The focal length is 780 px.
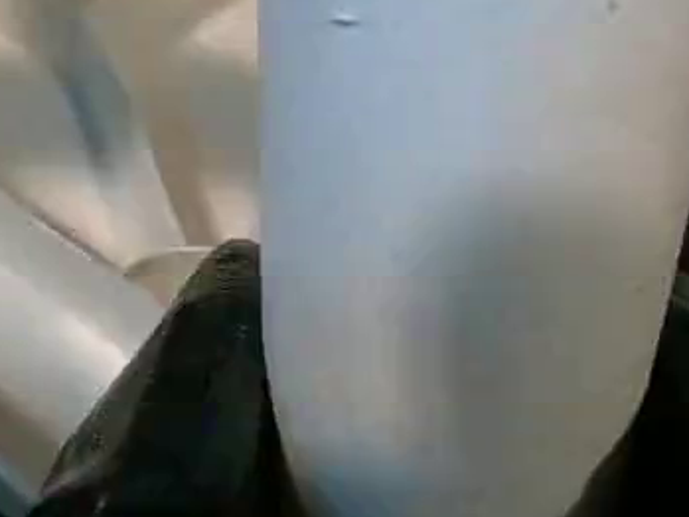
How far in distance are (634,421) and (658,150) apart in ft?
0.096

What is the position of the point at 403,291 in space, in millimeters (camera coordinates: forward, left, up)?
(66, -5, -3)

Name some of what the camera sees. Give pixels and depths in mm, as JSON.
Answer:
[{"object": "thick white leg", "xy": [484, 156], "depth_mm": 61}, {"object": "white tabletop", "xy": [0, 38], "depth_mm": 264}]

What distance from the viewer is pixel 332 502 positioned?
0.257ft

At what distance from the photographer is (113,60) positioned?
0.869 feet

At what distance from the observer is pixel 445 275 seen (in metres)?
0.065

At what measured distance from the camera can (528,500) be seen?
0.075 meters

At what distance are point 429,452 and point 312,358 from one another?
0.045ft

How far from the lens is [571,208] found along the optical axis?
0.063 m

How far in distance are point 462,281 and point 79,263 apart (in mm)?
177

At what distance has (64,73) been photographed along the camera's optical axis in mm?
261

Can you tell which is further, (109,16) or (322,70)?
(109,16)

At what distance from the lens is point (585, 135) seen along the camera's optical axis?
0.200ft

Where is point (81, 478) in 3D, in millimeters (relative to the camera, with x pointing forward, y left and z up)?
(63, 20, -17)

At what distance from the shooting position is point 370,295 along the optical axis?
0.223ft

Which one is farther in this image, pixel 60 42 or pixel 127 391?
pixel 60 42
